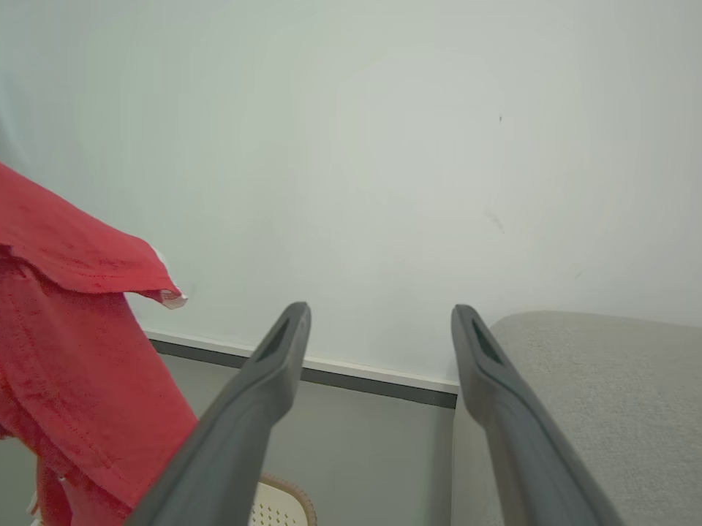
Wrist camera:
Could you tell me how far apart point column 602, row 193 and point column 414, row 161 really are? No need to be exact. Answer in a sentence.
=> The direct distance between point column 602, row 193 and point column 414, row 161 works out to 12 in.
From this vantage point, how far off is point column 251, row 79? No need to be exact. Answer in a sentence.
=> Point column 251, row 79 is at a depth of 25 in.
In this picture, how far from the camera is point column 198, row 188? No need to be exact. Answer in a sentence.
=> In this image, the depth of point column 198, row 188 is roughly 29 in.
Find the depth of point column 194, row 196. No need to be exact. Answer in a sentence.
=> Relative to the camera, point column 194, row 196 sits at a depth of 30 in.
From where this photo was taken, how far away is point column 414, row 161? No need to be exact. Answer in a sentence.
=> Point column 414, row 161 appears at a camera distance of 24 in.
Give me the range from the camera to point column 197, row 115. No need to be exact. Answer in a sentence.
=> From where the picture was taken, point column 197, row 115 is about 27 in away.
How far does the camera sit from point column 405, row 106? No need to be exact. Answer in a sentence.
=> Point column 405, row 106 lies at roughly 23 in from the camera.
